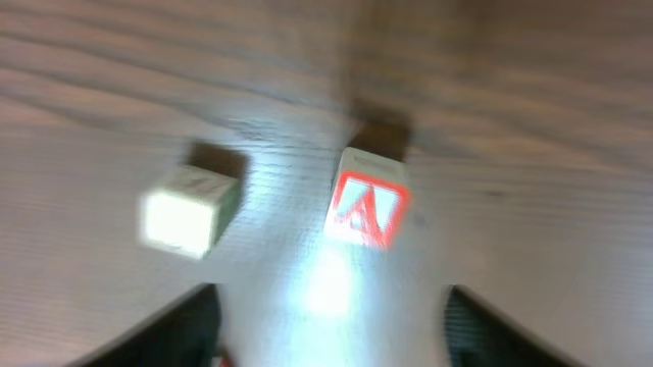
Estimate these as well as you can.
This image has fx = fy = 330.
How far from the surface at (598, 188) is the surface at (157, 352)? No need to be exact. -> 186 mm
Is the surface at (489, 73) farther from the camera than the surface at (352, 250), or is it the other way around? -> The surface at (352, 250)
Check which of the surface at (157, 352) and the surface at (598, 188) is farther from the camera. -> The surface at (598, 188)
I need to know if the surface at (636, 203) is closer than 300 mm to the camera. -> Yes
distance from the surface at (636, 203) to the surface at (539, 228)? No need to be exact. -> 43 mm
